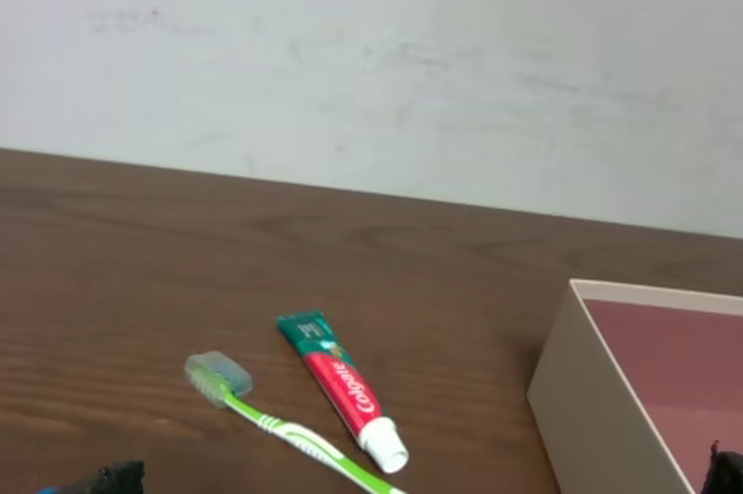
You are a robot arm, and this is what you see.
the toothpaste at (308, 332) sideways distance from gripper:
6.8 cm left
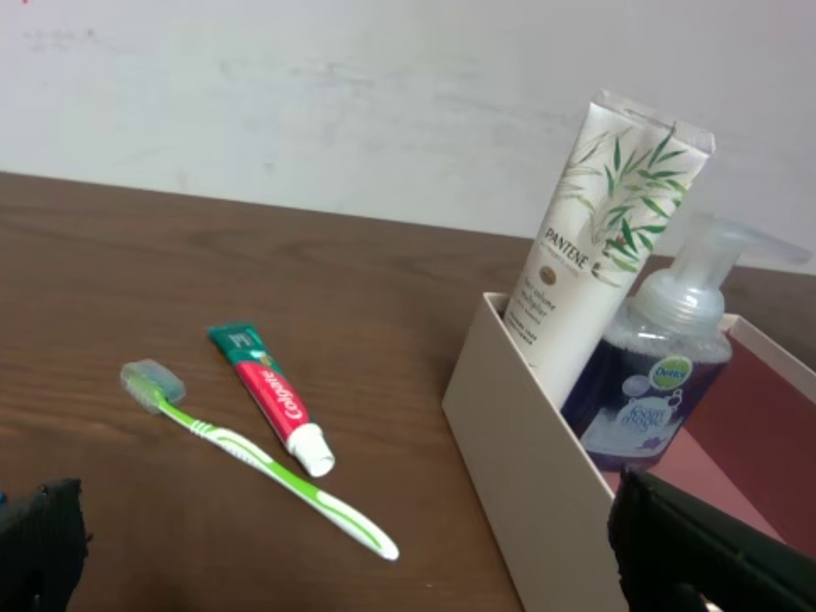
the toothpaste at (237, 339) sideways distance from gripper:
6.8 cm left
